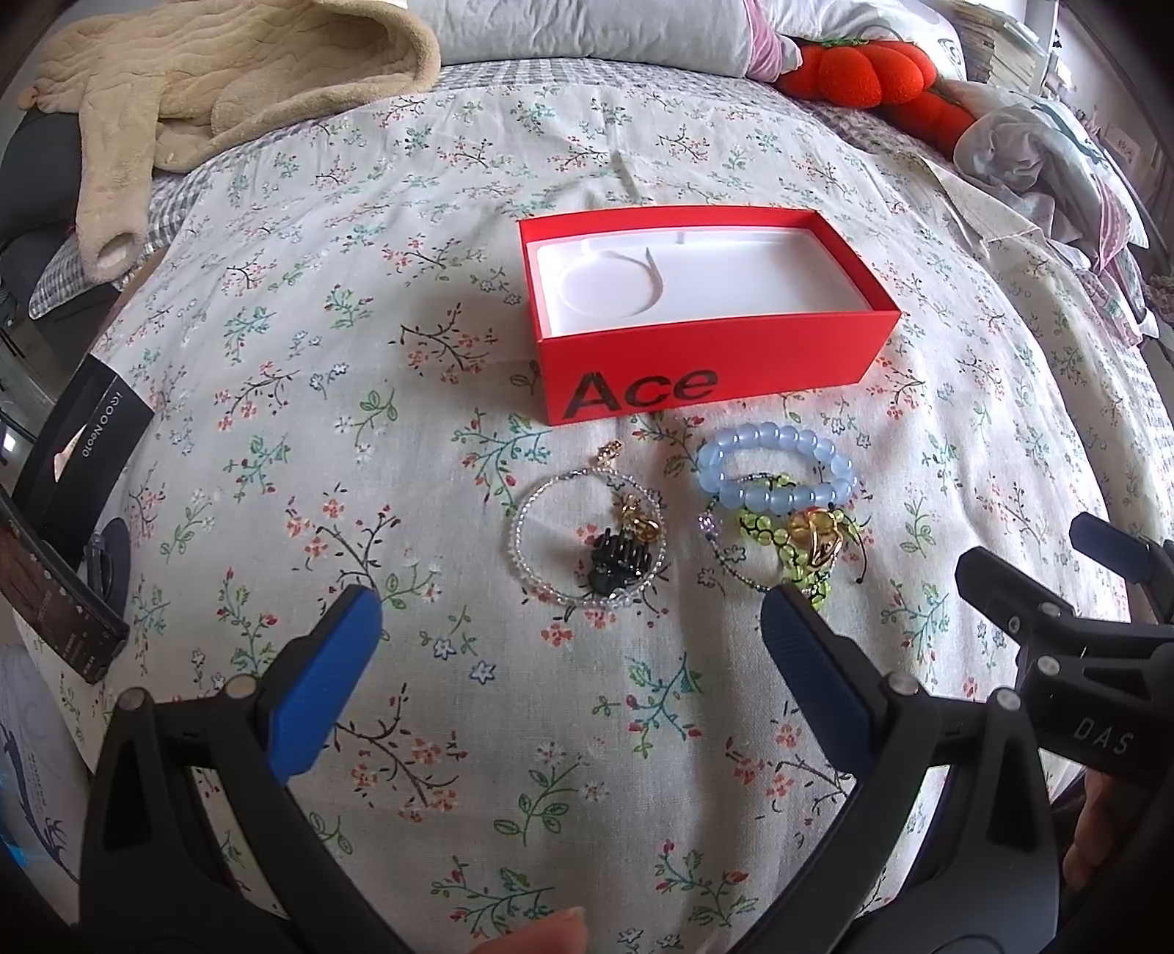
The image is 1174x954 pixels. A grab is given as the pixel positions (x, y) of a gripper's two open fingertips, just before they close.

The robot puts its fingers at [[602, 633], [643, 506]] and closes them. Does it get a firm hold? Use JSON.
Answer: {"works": true}

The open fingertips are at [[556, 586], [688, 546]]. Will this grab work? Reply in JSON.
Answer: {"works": false, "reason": "slips"}

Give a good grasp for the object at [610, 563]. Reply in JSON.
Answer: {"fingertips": [[588, 631], [642, 505]]}

